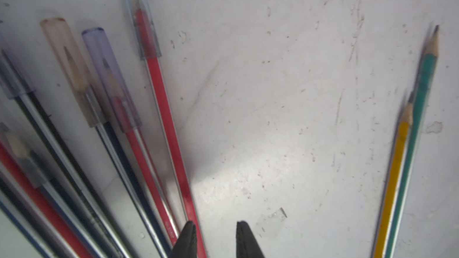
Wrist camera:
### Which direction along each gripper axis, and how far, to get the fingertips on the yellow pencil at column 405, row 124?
4.9 inches to the right, 1.0 inches up, 2.2 inches forward

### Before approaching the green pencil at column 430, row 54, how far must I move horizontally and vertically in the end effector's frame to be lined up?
5.3 inches to the right, 2.6 inches up

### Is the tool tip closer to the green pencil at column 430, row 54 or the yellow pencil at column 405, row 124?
yellow pencil

